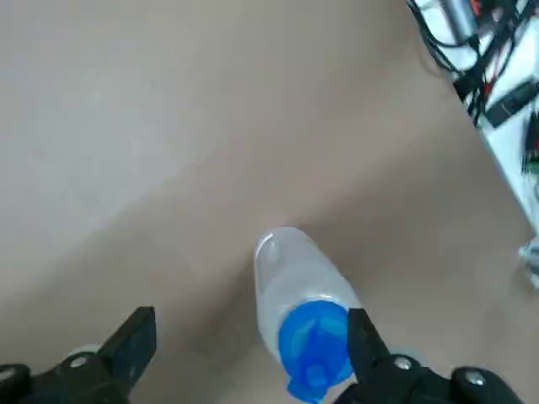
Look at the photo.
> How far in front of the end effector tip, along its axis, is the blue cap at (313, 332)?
About 6.5 cm
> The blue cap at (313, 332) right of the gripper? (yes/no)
Yes
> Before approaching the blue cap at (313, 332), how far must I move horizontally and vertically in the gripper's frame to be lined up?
Right 3.7 cm, down 4.5 cm
